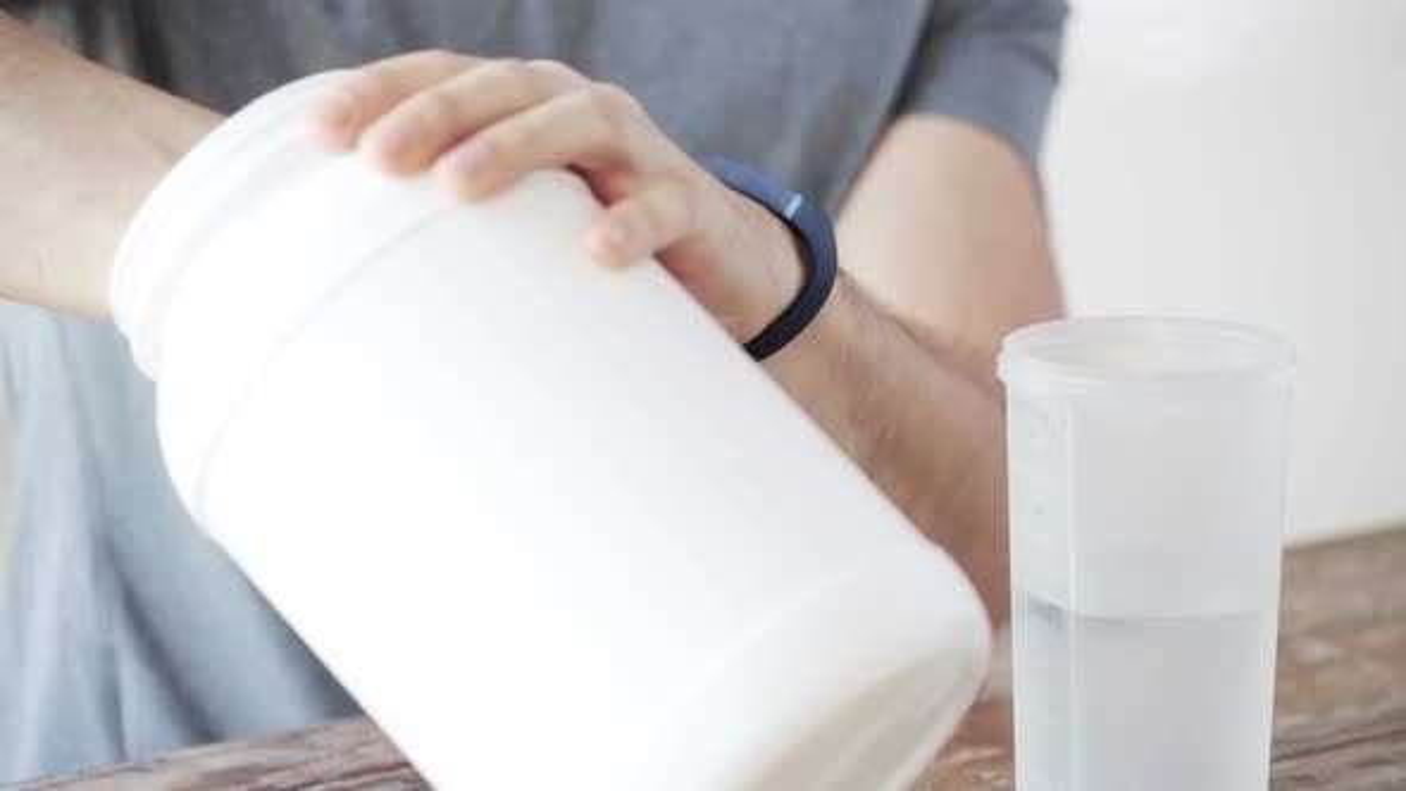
> What's the depth of the wristband at (811, 256) in this frame?
94.5 cm
